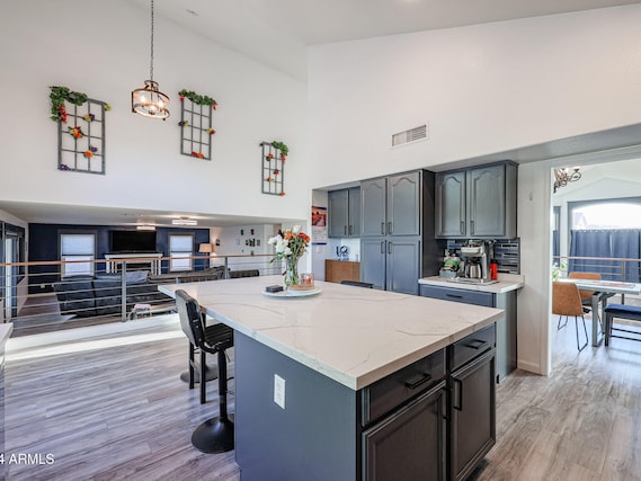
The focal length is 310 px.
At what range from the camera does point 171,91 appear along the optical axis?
503 centimetres

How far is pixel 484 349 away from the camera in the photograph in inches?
65.9

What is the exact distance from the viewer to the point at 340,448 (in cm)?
108

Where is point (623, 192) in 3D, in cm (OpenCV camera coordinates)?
(665, -106, 652)

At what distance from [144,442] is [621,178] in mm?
9311

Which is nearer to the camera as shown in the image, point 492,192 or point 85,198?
point 492,192

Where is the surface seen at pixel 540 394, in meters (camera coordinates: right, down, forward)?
(1.91, 1.34, 2.62)

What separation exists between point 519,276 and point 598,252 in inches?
224

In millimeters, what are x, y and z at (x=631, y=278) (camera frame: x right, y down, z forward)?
(6556, 807, 6261)

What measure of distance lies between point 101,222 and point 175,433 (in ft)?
25.6

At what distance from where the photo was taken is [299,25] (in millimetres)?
3837

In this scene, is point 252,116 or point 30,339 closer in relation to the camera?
point 30,339

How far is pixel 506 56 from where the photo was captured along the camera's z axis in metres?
2.65

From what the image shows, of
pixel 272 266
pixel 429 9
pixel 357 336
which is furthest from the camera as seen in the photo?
pixel 272 266

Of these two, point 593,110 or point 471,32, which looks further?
point 471,32

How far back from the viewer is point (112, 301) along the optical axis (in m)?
5.28

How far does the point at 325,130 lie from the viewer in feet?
15.1

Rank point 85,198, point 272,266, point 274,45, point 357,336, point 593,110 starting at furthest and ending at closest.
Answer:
point 272,266 → point 274,45 → point 85,198 → point 593,110 → point 357,336

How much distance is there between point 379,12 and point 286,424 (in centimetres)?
367

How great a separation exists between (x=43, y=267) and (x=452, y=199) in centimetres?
1057

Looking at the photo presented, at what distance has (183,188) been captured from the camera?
5.13 meters

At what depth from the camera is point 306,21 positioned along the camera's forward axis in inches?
146

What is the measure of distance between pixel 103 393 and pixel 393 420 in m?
2.82
